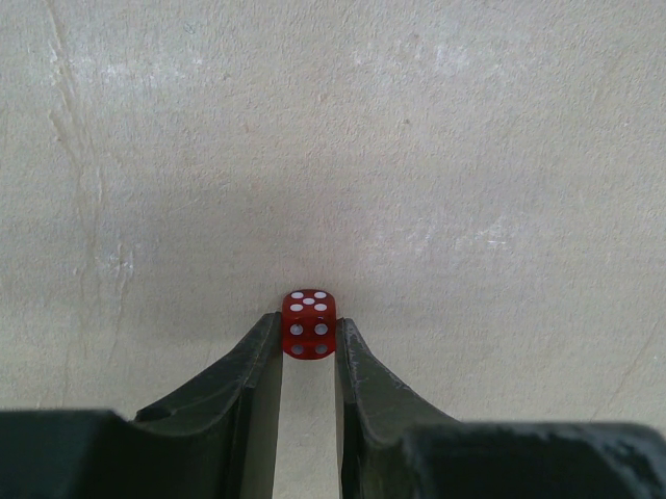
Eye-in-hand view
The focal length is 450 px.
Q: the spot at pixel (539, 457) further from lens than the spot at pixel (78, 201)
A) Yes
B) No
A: B
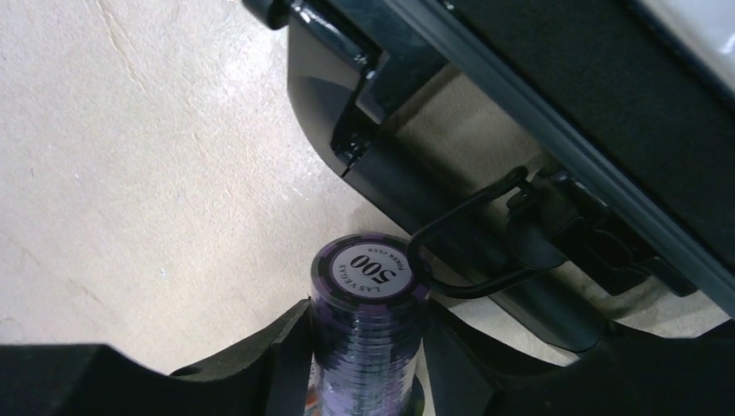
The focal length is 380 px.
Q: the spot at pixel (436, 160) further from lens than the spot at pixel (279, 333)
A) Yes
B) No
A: A
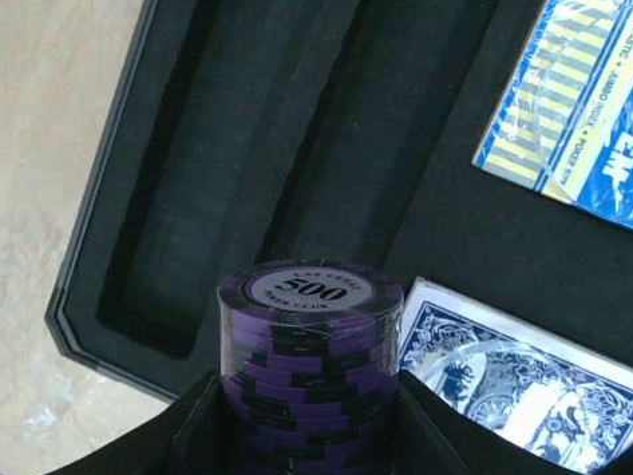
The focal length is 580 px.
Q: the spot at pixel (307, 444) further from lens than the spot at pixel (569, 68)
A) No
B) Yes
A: A
